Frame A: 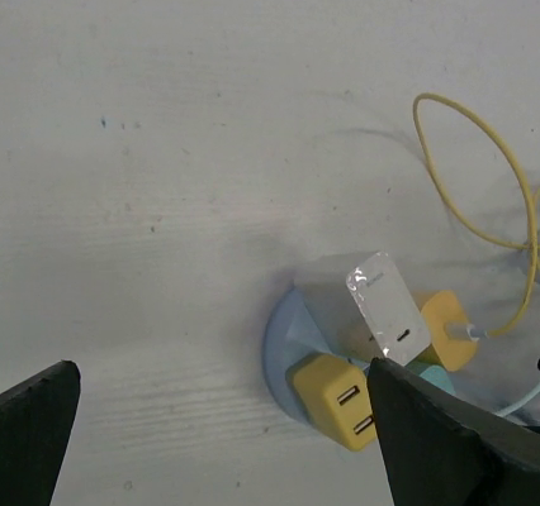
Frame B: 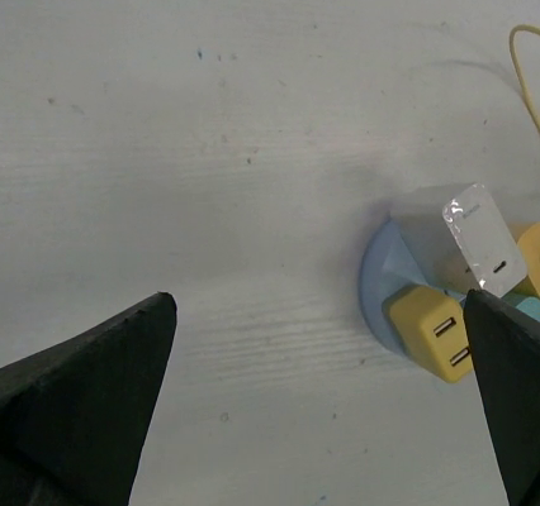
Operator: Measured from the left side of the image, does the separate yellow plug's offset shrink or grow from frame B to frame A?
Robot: shrink
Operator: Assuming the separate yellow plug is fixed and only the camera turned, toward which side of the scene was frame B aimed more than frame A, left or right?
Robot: left
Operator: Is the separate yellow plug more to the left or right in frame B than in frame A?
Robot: right
